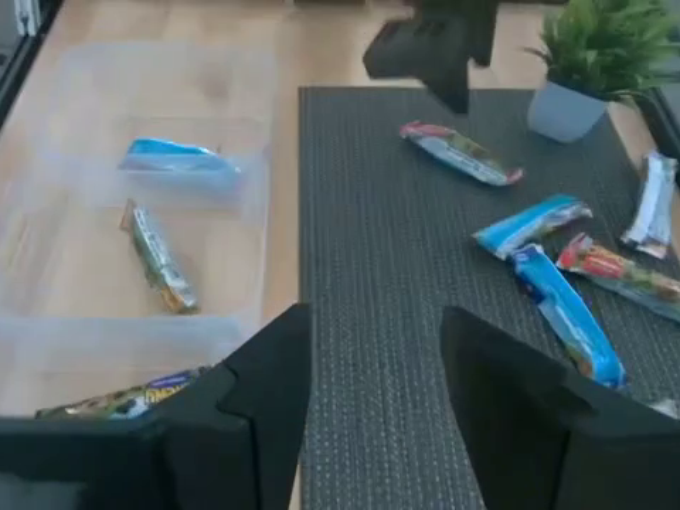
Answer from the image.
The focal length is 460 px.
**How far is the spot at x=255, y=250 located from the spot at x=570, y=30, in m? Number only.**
0.348

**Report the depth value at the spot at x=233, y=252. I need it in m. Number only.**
0.407

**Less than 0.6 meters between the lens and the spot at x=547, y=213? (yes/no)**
yes

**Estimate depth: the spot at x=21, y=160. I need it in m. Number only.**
0.439

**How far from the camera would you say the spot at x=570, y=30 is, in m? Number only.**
0.419

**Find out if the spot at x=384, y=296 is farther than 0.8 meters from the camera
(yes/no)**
no

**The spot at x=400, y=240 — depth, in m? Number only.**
0.430

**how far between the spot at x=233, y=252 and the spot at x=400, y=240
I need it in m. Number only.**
0.153

